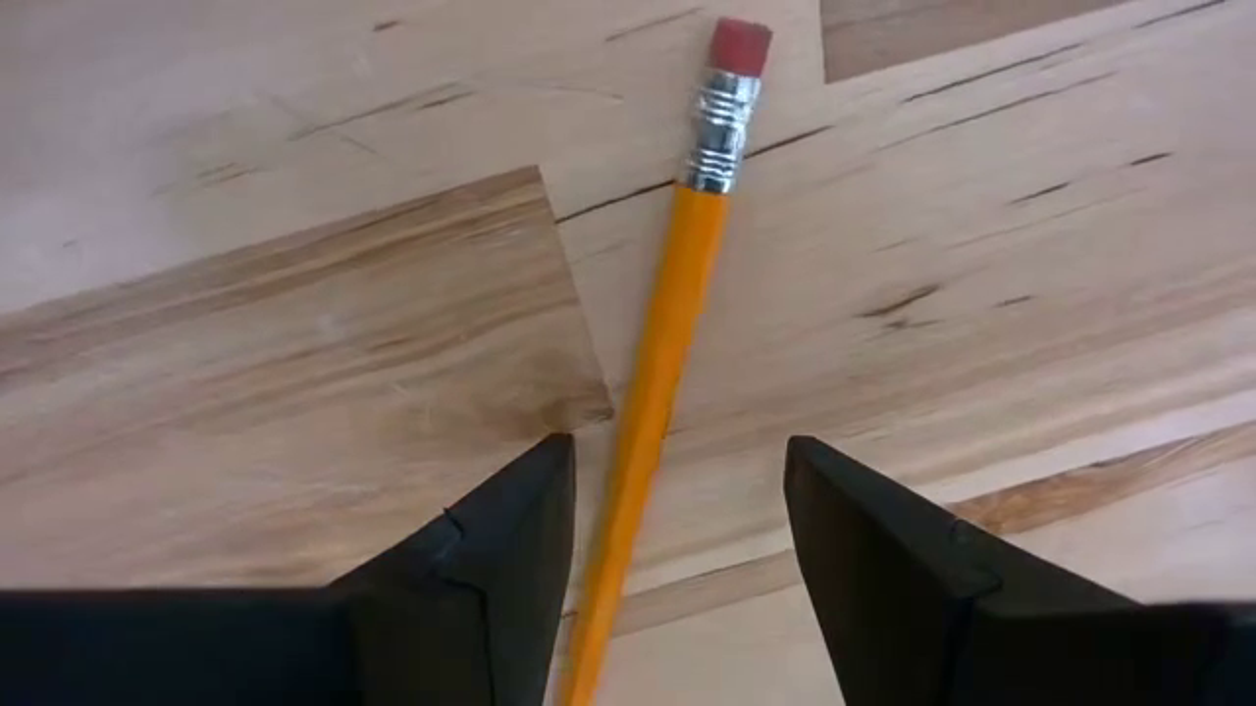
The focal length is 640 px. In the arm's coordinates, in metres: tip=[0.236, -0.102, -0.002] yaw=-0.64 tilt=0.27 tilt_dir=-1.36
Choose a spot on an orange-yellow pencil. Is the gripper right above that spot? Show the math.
Orange-yellow pencil: at (738, 42)
Where the gripper would land: (688, 463)
Offset right in the picture ≈ 0.003 m
Offset up in the picture ≈ 0.066 m
Picture right, in the arm's axes = (cos(yaw), sin(yaw)) = (cos(-0.64), sin(-0.64)) = (0.802, -0.597)
Picture up, in the arm's axes = (-sin(yaw), cos(yaw)) = (0.597, 0.802)
Move = offset right · picture right + offset up · picture up = 0.003 · (0.802, -0.597) + 0.066 · (0.597, 0.802) = (0.042, 0.051) m
New position = tip + move = (0.236, -0.102) + (0.042, 0.051) = (0.278, -0.051) m
Distance to move = √(0.042² + 0.051²) = 0.066 m
Lined up (within 0.02 m)? 0.066 ≥ 0.02, so no
